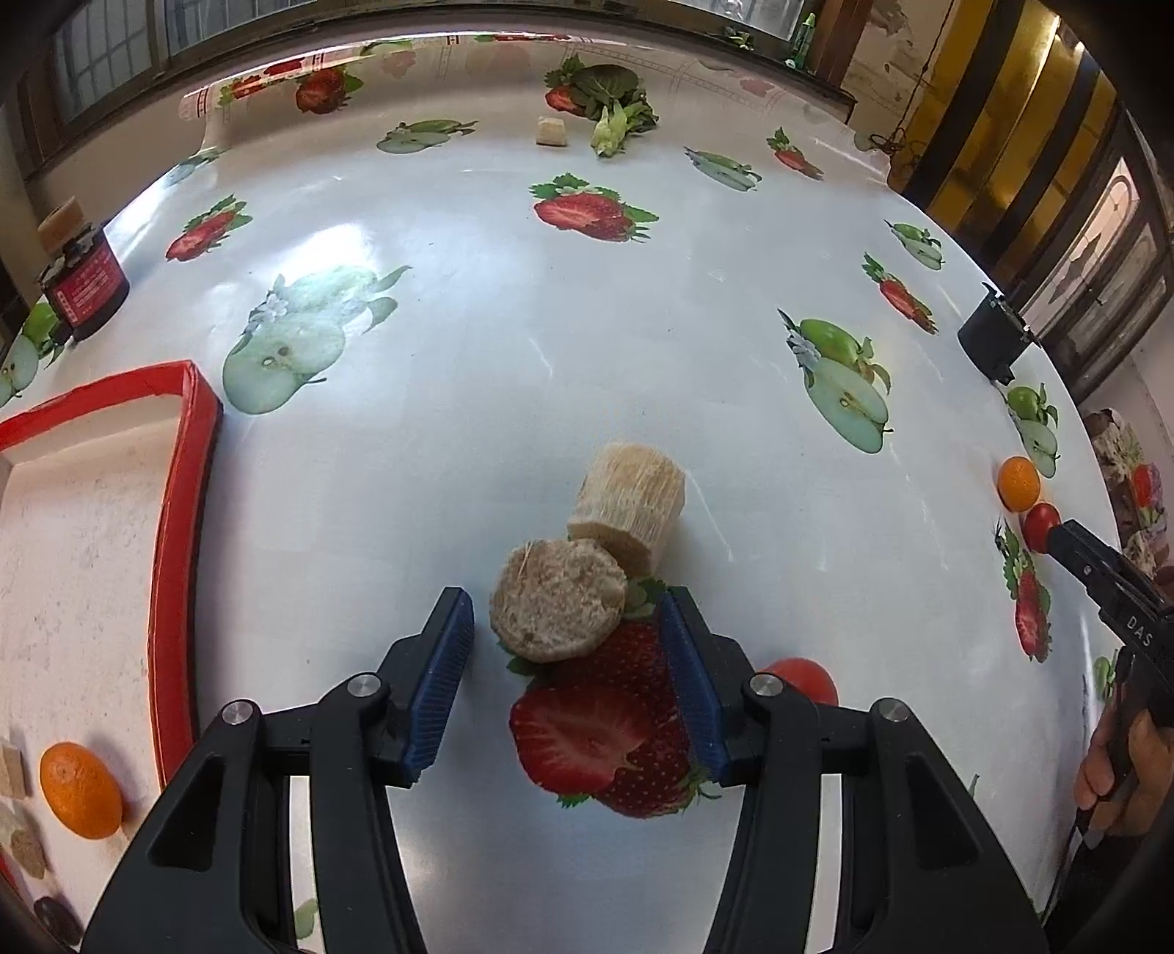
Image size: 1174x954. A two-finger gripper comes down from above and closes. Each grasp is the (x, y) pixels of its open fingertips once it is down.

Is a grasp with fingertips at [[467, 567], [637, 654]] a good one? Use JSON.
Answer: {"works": true}

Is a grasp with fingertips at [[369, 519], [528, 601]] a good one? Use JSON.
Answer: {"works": false, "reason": "finger_hits_object"}

